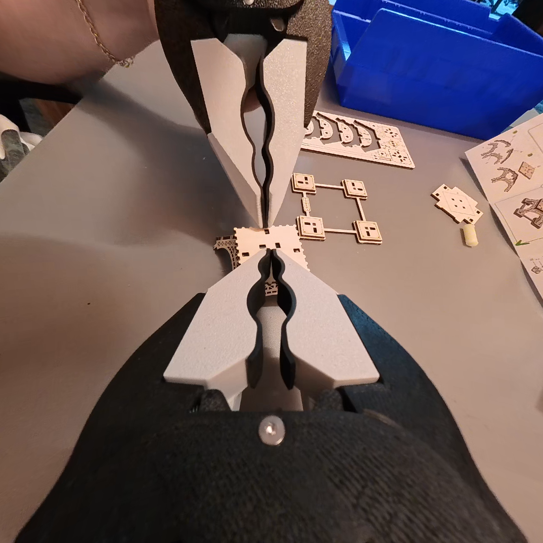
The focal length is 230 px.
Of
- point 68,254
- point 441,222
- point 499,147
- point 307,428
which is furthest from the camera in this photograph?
point 499,147

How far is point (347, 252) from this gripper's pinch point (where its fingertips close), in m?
0.091

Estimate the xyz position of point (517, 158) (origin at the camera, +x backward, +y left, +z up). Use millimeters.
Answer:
(-282, -304, 140)

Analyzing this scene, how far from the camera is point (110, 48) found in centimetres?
20.7

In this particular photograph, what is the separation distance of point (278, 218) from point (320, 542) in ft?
0.659

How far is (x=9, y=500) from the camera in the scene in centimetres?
10.4

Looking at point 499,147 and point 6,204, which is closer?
point 6,204

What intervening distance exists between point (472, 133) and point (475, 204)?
7.07 inches

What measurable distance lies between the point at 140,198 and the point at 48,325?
0.114 meters

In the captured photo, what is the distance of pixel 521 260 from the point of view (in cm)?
24.7

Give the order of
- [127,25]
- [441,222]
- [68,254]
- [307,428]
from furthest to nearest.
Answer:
[441,222]
[127,25]
[68,254]
[307,428]

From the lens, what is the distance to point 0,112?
0.322m

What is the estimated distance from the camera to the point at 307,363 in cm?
6.8

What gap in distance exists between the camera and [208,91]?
4.83 inches

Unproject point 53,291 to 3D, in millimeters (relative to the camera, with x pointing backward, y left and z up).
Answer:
(-149, 143, -13)

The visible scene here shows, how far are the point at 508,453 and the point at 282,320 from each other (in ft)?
0.573

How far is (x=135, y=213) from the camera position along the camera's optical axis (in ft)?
0.619

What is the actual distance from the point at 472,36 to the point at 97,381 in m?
0.483

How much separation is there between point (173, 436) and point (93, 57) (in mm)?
335

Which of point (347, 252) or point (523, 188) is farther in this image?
point (523, 188)

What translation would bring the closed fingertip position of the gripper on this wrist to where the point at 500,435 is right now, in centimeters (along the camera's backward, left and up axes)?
(-0.5, -15.9, -12.8)

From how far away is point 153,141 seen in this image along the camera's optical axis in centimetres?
23.3

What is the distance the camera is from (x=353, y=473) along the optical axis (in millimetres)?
44

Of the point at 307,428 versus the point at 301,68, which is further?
the point at 301,68

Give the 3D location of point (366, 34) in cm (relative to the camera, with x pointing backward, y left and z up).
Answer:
(-26.3, -11.0, 27.4)

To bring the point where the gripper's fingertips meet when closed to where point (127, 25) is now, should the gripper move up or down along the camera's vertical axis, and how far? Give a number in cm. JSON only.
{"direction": "up", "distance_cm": 19.2}

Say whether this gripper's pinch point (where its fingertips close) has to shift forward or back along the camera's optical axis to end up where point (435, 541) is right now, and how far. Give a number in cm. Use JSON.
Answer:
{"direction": "back", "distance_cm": 11.6}
